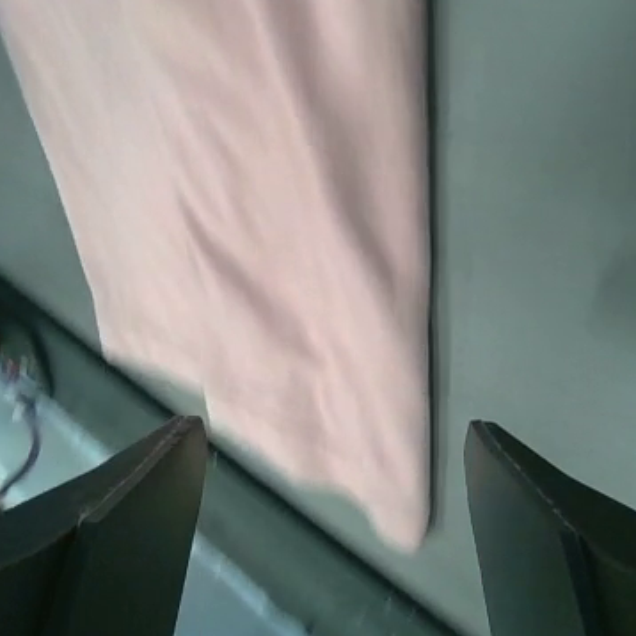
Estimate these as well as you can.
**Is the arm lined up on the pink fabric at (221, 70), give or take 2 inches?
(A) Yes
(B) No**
(A)

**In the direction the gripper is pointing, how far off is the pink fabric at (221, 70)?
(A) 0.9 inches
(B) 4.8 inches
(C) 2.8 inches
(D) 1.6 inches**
(B)

